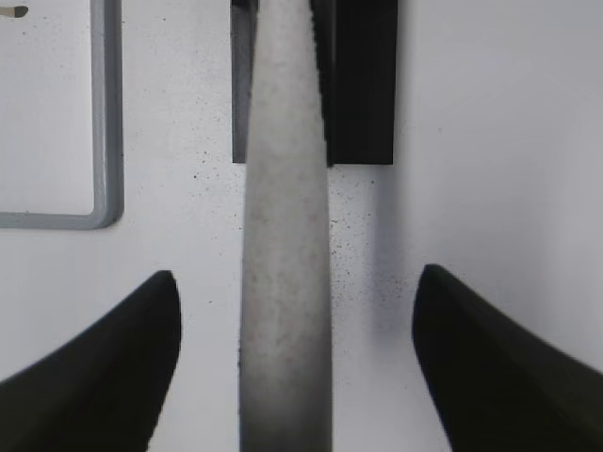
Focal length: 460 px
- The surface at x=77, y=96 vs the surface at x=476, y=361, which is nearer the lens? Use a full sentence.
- Looking at the surface at x=77, y=96 and the surface at x=476, y=361, the camera sits closer to the surface at x=476, y=361.
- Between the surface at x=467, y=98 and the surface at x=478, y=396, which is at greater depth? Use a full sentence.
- Between the surface at x=478, y=396 and the surface at x=467, y=98, the one that lies farther from the camera is the surface at x=467, y=98.
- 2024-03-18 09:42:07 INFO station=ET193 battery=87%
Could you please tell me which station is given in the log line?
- ET193
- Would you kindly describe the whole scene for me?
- A long, pale grey object with a slightly uneven surface runs down the middle of the view, between two blurry dark gripper fingers. Behind it is a white, speckled surface with a black rectangular object at the top. At the upper left is the rounded corner of a grey border, with the tip of a small thin object near the corner of the photo.
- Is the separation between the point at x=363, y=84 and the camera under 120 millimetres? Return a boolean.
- False
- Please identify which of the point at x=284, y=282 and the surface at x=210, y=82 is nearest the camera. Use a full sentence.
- Of the two, the point at x=284, y=282 and the surface at x=210, y=82, the one nearest the camera is the point at x=284, y=282.
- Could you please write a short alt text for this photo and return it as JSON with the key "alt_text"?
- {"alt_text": "A long, pale grey rod-like object between two dark gripper fingers, above a white surface with a black rectangular object and a grey-edged frame."}
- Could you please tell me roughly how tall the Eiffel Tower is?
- The Eiffel Tower is about 330 metres tall, including its antennas.
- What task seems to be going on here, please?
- A gripper seems to be holding or reaching for a long, pale grey object above a white surface.
